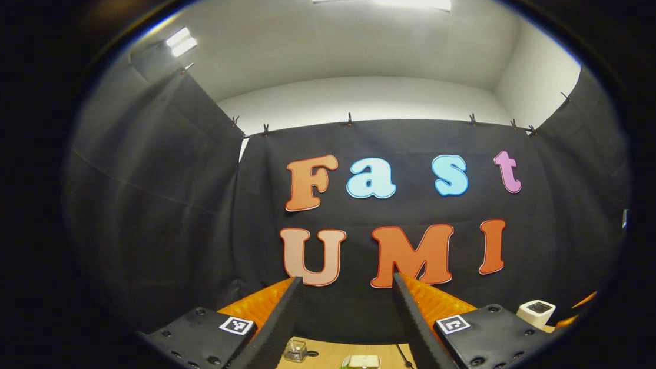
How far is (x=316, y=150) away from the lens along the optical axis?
1025 mm

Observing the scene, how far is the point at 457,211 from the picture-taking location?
26.23 inches

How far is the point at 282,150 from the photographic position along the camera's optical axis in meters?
1.09

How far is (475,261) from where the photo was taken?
57.0 cm

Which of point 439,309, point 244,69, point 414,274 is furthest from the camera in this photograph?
point 244,69

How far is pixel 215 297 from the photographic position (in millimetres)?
600

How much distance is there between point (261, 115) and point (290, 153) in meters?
1.67

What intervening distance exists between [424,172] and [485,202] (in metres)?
0.35

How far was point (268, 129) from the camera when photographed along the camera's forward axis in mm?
1354

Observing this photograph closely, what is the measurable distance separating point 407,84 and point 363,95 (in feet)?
2.16

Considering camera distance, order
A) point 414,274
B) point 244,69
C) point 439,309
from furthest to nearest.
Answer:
point 244,69 > point 414,274 > point 439,309

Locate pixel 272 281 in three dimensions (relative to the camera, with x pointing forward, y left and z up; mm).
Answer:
(758, 275, -514)

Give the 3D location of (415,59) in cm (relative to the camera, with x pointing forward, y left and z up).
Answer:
(167.4, -104.3, 182.6)

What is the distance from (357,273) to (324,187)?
47.0 centimetres

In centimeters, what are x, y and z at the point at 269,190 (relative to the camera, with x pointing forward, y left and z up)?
(99.0, 32.0, -3.4)

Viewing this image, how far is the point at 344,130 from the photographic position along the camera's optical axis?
104.8cm

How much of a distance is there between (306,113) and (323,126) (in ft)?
4.07

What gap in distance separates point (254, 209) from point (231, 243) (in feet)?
0.81

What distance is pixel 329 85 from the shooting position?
224.7 centimetres

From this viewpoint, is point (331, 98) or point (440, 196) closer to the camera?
point (440, 196)

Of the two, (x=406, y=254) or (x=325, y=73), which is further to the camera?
(x=325, y=73)

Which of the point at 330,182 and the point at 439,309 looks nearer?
the point at 439,309

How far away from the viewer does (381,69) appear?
6.621 feet
